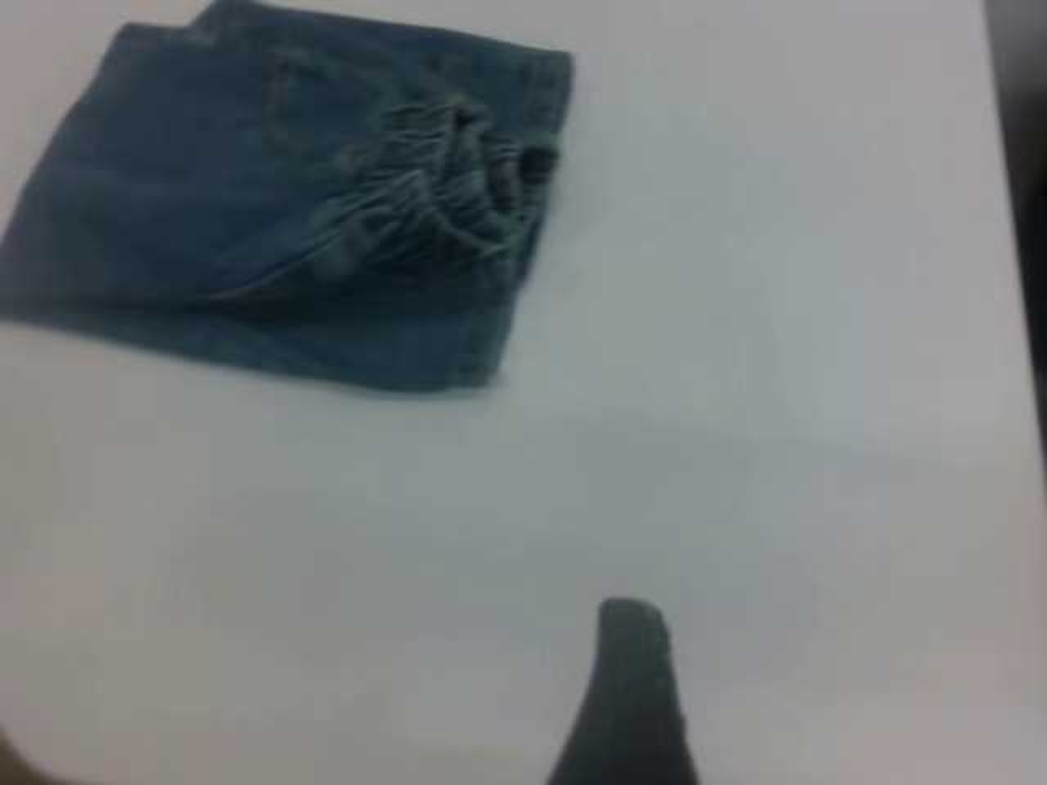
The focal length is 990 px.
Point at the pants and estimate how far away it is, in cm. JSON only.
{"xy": [280, 213], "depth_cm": 48.6}
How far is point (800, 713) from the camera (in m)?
0.403
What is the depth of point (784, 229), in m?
0.547
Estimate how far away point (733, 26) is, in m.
0.639
